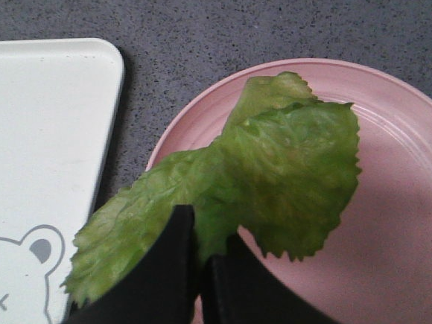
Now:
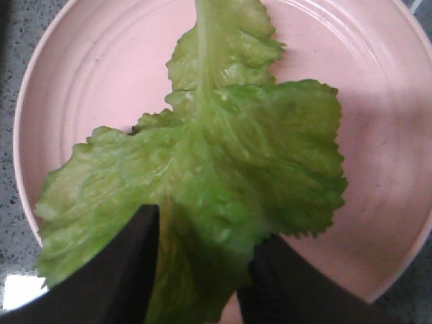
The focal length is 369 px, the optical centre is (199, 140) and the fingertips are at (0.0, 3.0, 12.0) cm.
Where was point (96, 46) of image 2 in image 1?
[193, 146]
